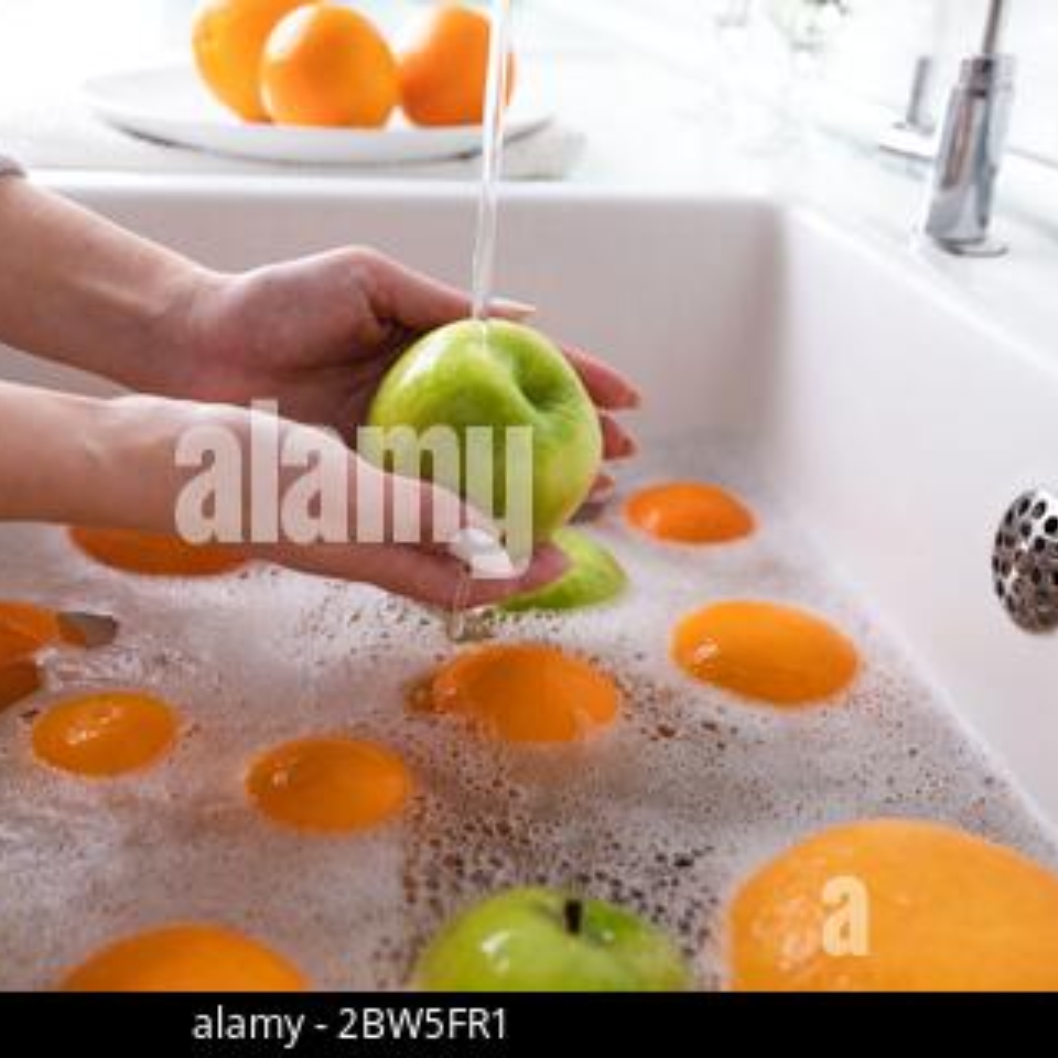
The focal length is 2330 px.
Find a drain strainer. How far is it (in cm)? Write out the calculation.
Location: (1039, 560)
Opposite edges: (1036, 629), (1039, 490)
Apparent span = sqrt((1039 - 1036)^2 + (629 - 490)^2) = 139 px
Physical span: about 4.7 cm
Depth = focal length * physical span / apparent span = 2330 * 4.7 / 139 = 78.8 cm
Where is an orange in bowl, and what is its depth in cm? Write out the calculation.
Location: (186, 963)
Opposite edges: (64, 980), (289, 963)
Apparent span = sqrt((289 - 64)^2 + (980 - 963)^2) = 226 px
Physical span: about 6.6 cm
Depth = focal length * physical span / apparent span = 2330 * 6.6 / 226 = 68.0 cm
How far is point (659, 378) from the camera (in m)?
1.03
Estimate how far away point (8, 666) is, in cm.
83.5
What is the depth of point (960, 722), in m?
0.82
